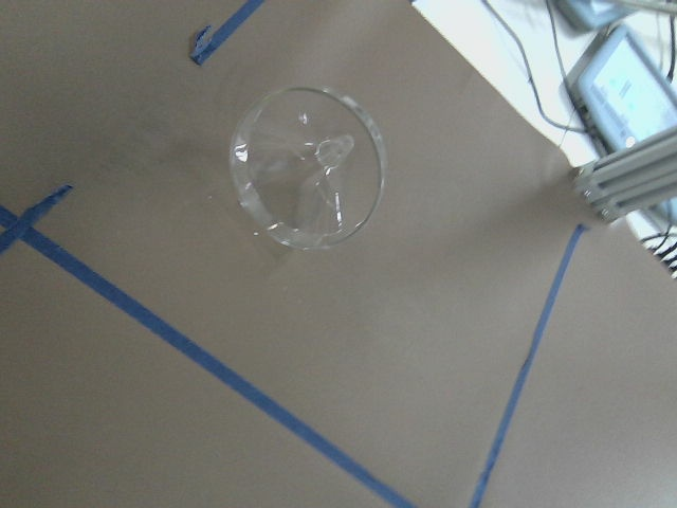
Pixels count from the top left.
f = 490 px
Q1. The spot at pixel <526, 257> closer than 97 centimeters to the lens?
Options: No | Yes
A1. Yes

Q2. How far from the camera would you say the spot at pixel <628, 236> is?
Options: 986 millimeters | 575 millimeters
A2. 575 millimeters

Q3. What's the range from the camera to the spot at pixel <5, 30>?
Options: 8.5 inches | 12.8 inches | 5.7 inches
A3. 12.8 inches

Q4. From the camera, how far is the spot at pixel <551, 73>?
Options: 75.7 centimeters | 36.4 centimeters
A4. 75.7 centimeters

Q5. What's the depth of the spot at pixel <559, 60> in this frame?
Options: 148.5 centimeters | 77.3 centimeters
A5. 77.3 centimeters

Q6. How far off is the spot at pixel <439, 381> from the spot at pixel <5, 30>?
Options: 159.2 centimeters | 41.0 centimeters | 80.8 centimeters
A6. 41.0 centimeters

